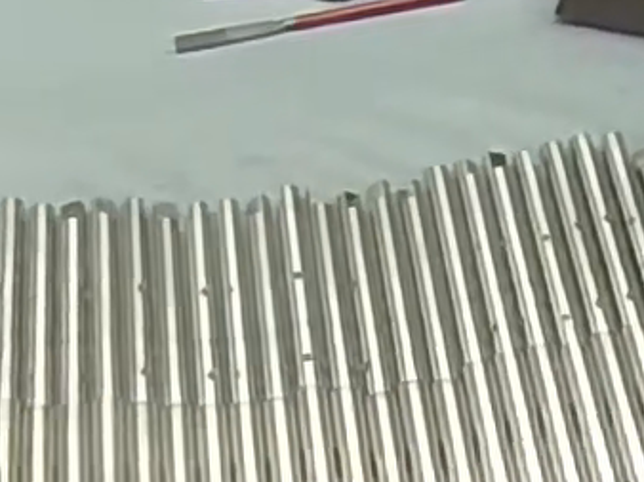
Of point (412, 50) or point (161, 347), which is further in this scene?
point (412, 50)

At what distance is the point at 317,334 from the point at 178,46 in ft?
0.417

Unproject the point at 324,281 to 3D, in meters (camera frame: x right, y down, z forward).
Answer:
(0.001, 0.012, 0.349)

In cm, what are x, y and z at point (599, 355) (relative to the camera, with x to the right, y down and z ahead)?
(8.3, 3.4, 33.5)

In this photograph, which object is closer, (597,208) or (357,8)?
(597,208)

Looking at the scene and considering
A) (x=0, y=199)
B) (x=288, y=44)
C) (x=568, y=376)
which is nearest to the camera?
(x=568, y=376)

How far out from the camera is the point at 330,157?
377 millimetres

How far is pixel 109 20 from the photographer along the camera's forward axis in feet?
1.337

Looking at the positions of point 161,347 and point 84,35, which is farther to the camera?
point 84,35

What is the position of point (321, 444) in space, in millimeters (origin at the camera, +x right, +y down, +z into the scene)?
(0, 58, 320)

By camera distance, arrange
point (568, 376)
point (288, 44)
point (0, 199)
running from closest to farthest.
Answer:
1. point (568, 376)
2. point (0, 199)
3. point (288, 44)

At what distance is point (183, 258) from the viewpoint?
35.4cm

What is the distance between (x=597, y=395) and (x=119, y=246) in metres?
0.154

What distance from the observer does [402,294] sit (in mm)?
347

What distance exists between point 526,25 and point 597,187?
0.237 ft

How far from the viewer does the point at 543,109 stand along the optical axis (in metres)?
0.387

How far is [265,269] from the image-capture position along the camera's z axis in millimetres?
350

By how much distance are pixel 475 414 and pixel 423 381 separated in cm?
1.8

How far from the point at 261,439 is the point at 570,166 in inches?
5.43

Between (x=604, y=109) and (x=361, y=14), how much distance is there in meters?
0.093

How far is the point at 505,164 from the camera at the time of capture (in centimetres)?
37.3

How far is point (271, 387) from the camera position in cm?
32.9

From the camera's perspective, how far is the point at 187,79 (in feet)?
1.295
